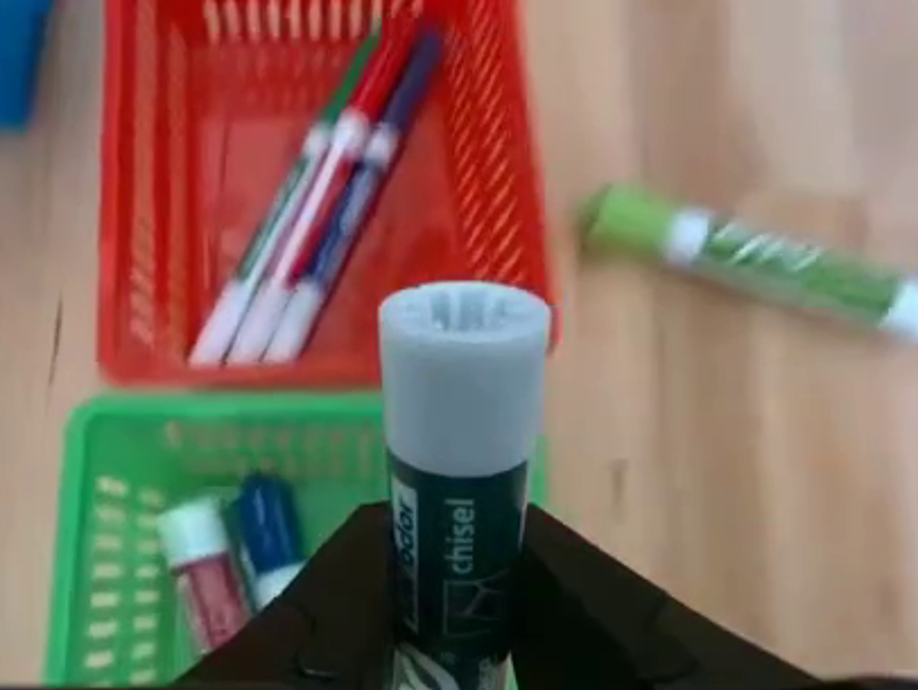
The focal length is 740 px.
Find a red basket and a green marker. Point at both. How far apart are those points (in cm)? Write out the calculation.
Red basket: at (224, 66), depth ≈ 26.0 cm
Green marker: at (801, 274), depth ≈ 23.8 cm
Difference across the image ≈ 20.9 cm
Depth difference = 26.0 − 23.8 = 2.2 cm
Distance = √(difference across the image² + depth difference²) = √(20.9² + 2.2²) = 21.0 cm
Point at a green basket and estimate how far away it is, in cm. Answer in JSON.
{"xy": [159, 449], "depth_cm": 19.6}
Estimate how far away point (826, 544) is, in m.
0.23
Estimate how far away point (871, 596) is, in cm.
23.0
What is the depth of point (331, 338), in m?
0.24
